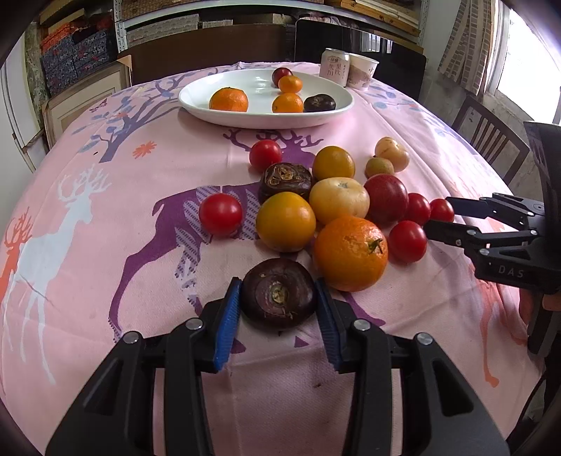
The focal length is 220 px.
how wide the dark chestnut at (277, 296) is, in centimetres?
about 4 cm
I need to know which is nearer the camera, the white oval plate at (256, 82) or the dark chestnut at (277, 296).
the dark chestnut
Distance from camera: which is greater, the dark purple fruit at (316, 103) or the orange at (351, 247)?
the dark purple fruit
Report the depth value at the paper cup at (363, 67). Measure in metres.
about 0.34 m
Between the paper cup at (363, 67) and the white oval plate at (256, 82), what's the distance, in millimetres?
about 242 mm
